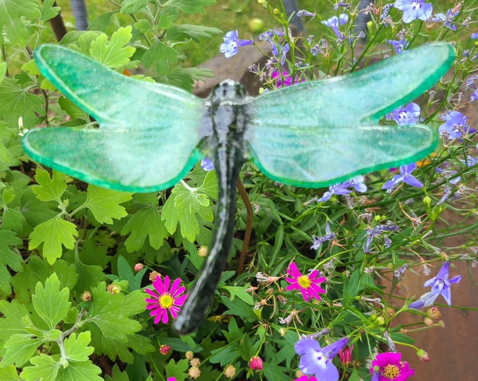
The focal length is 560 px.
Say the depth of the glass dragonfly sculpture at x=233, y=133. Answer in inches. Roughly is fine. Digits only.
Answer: 9
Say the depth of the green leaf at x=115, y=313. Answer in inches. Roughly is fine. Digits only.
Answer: 14
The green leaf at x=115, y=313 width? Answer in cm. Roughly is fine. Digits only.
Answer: 4
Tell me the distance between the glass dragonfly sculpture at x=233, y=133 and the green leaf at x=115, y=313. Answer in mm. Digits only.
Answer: 175
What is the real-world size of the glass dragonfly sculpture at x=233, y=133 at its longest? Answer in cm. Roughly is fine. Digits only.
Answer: 17
